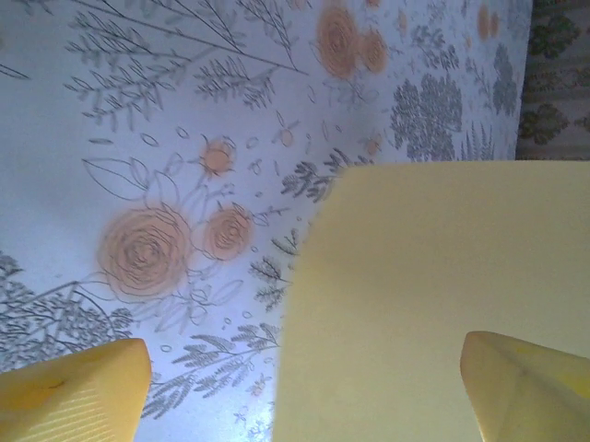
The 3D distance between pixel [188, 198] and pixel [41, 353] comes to 8.1 cm.
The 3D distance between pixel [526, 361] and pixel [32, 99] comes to 15.9 cm.
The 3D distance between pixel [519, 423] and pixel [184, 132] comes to 15.3 cm.
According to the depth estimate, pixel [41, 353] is 12.9 cm from the camera.
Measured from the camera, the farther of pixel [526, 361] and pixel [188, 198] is pixel [188, 198].
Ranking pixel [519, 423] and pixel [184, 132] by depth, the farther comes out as pixel [184, 132].
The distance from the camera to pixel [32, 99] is 11.9 cm.
